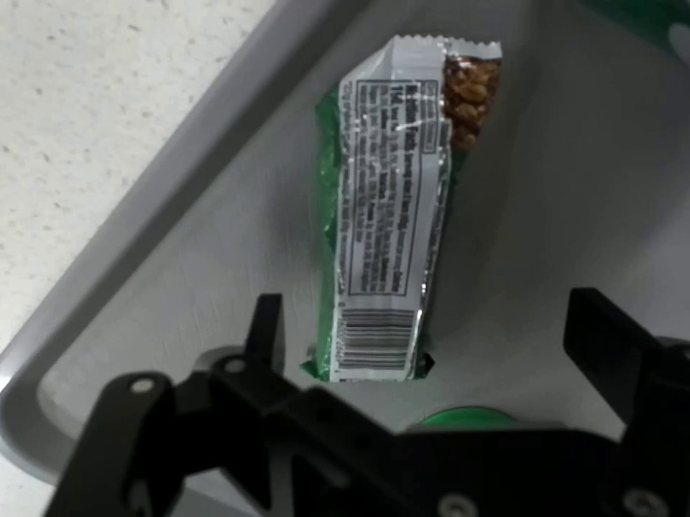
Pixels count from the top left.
The spot at x=484, y=199 is less than 10cm from camera, true?
no
The spot at x=582, y=164 is less than 7cm from camera, true?
no
The spot at x=129, y=288 is less than 40cm from camera, true?
yes
The spot at x=510, y=220 is less than 30cm from camera, true?
yes
The spot at x=111, y=179 is less than 10cm from camera, true?
no
The spot at x=154, y=393 is less than 5cm from camera, true?
no
Say the depth of the spot at x=14, y=434. Answer in a sentence.
I'd say 24cm.
For the log: distance between the spot at x=129, y=288 and the spot at x=510, y=220? Tell me briefly.
15cm or so.
